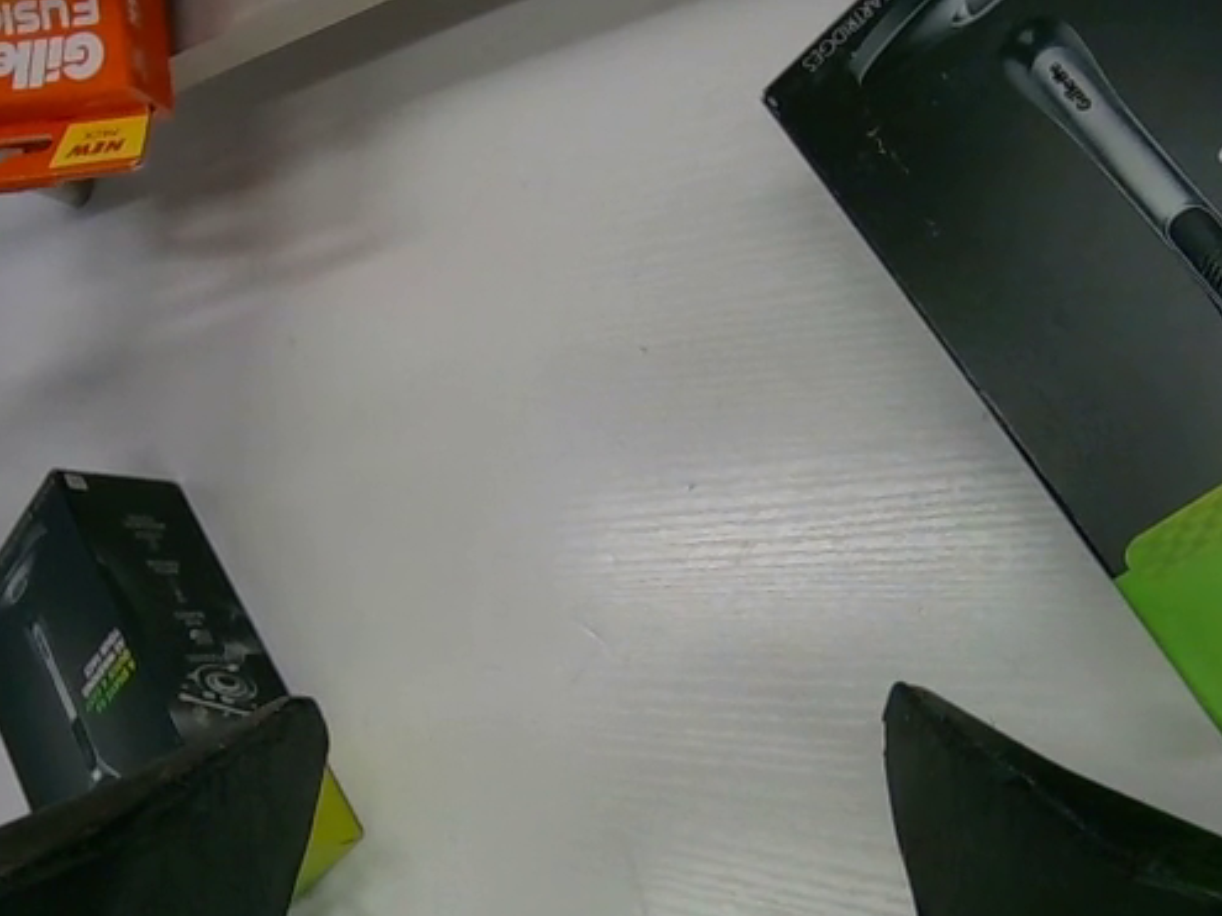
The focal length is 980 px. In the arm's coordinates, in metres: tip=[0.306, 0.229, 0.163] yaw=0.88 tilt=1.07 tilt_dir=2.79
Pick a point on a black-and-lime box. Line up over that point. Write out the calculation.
Black-and-lime box: pixel (112, 638)
Where the gripper would land: (880, 700)
Error right in the picture: about -0.262 m
Error up in the picture: about 0.023 m
Picture right, in the arm's axes = (cos(yaw), sin(yaw)) = (cos(0.88), sin(0.88)) = (0.637, 0.771)
Picture up, in the arm's axes = (-sin(yaw), cos(yaw)) = (-0.771, 0.637)
Move = error right * picture right + error up * picture up = -0.262 * (0.637, 0.771) + 0.023 * (-0.771, 0.637) = (-0.185, -0.187) m
New position = tip + move = (0.306, 0.229) + (-0.185, -0.187) = (0.121, 0.042) m
Length of the move = sqrt((-0.185)^2 + (-0.187)^2) = 0.263 m
Lined up before the move (within 0.02 m)? 0.263 >= 0.02, so no
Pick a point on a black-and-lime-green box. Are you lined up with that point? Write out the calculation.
Black-and-lime-green box: pixel (1136, 198)
Where the gripper would land: (880, 700)
Error right in the picture: about 0.073 m
Error up in the picture: about 0.097 m
Picture right, in the arm's axes = (cos(yaw), sin(yaw)) = (cos(0.88), sin(0.88)) = (0.637, 0.771)
Picture up, in the arm's axes = (-sin(yaw), cos(yaw)) = (-0.771, 0.637)
Move = error right * picture right + error up * picture up = 0.073 * (0.637, 0.771) + 0.097 * (-0.771, 0.637) = (-0.028, 0.118) m
New position = tip + move = (0.306, 0.229) + (-0.028, 0.118) = (0.278, 0.347) m
Length of the move = sqrt((-0.028)^2 + 0.118^2) = 0.121 m
Lined up (within 0.02 m)? 0.121 >= 0.02, so no
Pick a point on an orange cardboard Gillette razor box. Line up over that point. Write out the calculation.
Orange cardboard Gillette razor box: pixel (28, 90)
Where the gripper would land: (880, 700)
Error right in the picture: about -0.216 m
Error up in the picture: about 0.186 m
Picture right, in the arm's axes = (cos(yaw), sin(yaw)) = (cos(0.88), sin(0.88)) = (0.637, 0.771)
Picture up, in the arm's axes = (-sin(yaw), cos(yaw)) = (-0.771, 0.637)
Move = error right * picture right + error up * picture up = -0.216 * (0.637, 0.771) + 0.186 * (-0.771, 0.637) = (-0.281, -0.048) m
New position = tip + move = (0.306, 0.229) + (-0.281, -0.048) = (0.025, 0.181) m
Length of the move = sqrt((-0.281)^2 + (-0.048)^2) = 0.285 m
Lined up before the move (within 0.02 m)? 0.285 >= 0.02, so no
